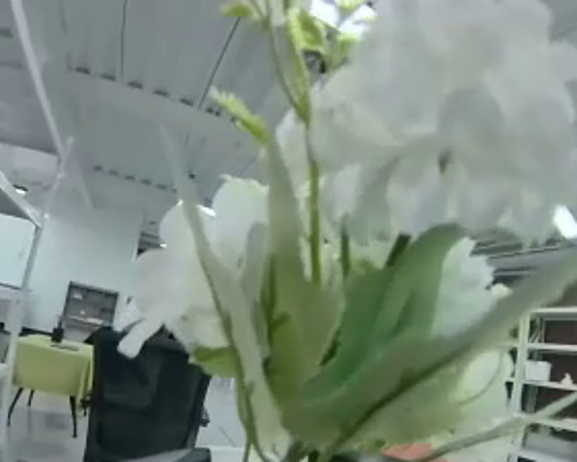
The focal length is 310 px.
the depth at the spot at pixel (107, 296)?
14.3 feet
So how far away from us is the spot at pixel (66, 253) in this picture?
13.6 feet
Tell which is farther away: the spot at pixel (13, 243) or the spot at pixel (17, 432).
the spot at pixel (13, 243)
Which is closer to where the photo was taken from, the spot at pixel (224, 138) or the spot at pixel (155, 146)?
the spot at pixel (224, 138)
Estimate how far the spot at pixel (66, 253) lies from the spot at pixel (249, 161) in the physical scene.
10.7 feet
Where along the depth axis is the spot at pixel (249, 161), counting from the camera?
11.2 feet
